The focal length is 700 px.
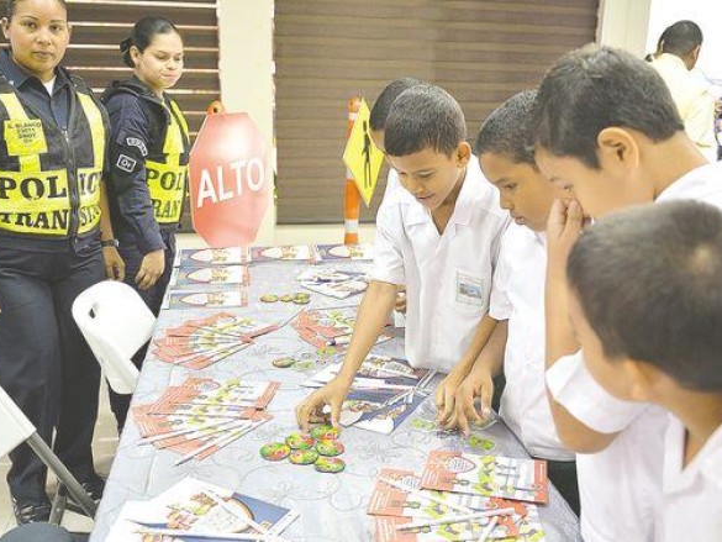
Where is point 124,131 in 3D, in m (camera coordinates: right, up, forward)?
(-0.87, 0.51, 2.57)

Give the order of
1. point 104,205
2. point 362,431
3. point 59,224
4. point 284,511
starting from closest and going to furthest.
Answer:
point 284,511 → point 362,431 → point 59,224 → point 104,205

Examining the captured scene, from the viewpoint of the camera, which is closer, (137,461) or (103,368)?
(137,461)

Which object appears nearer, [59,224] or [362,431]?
[362,431]

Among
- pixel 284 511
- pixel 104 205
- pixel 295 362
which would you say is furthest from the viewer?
pixel 104 205

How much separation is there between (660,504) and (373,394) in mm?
797

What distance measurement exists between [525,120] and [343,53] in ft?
11.9

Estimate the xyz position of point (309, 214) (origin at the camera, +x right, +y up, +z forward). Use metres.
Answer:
(-0.37, 0.41, 4.99)

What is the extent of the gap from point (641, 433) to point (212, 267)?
2.07 meters

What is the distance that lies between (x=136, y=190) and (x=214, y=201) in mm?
305

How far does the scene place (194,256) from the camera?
9.55 feet

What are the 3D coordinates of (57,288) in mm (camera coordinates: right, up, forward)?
(-979, -56, 2274)

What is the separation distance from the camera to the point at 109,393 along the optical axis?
292cm

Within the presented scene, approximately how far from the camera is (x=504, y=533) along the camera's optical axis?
3.67ft

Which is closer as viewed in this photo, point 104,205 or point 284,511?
point 284,511

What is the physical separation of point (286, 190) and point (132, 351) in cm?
288

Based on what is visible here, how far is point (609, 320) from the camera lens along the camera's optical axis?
715 millimetres

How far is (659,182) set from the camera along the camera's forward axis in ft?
3.06

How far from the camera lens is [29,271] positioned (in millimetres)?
2176

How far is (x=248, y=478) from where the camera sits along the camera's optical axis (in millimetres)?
1289

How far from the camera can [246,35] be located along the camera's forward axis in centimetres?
447

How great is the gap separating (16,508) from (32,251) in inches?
31.8

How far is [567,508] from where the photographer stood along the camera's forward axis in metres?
1.19
